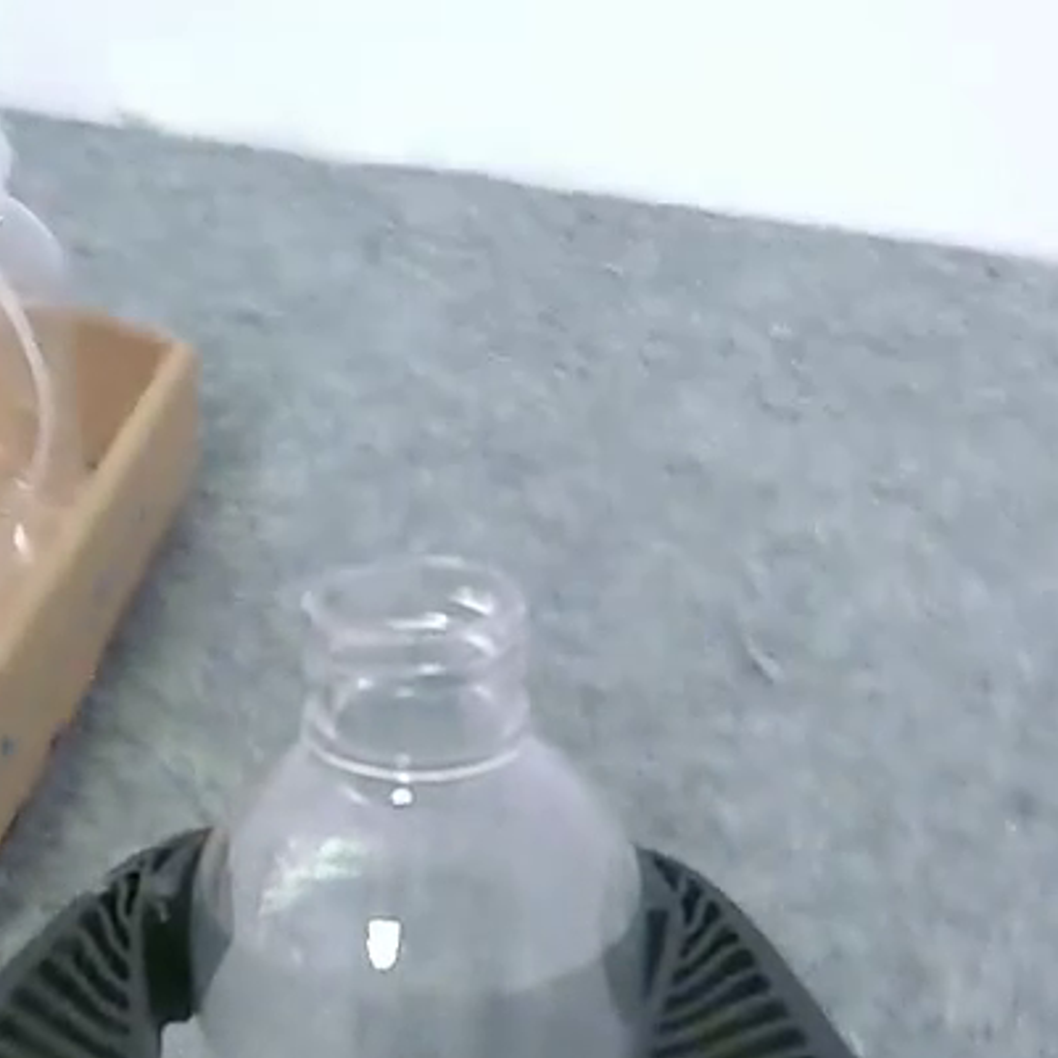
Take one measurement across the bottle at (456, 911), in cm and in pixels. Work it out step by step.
Actual size ~ 4.3 cm
Opposite edges: (193, 911), (639, 911)
Apparent size = 639 - 193 = 446 px
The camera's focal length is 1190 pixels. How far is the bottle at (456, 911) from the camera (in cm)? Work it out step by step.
Distance = focal length * actual size / apparent size = 1190 * 4.3 / 446 = 11.5 cm
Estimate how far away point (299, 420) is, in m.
0.381
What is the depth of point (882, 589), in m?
0.351
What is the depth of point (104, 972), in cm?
10.6
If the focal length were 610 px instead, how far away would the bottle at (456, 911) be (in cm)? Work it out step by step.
Distance = focal length * actual size / apparent size = 610 * 4.3 / 446 = 5.9 cm
